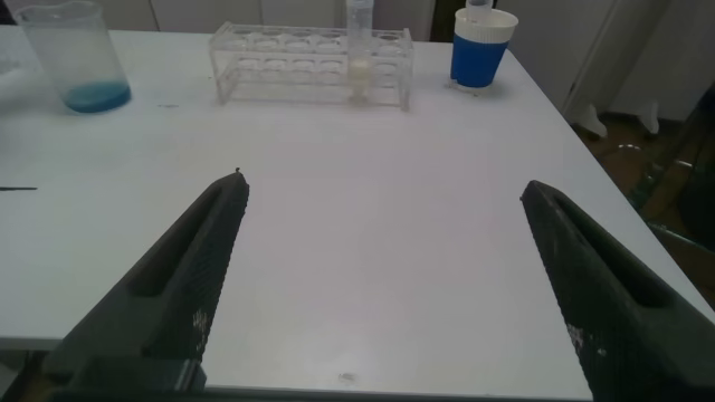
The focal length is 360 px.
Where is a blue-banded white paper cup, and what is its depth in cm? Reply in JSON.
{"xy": [483, 37], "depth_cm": 44.2}
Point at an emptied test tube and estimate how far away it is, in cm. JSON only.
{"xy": [355, 21], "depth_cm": 41.1}
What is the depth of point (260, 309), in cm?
24.8
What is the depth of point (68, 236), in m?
0.29
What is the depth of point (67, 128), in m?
0.41
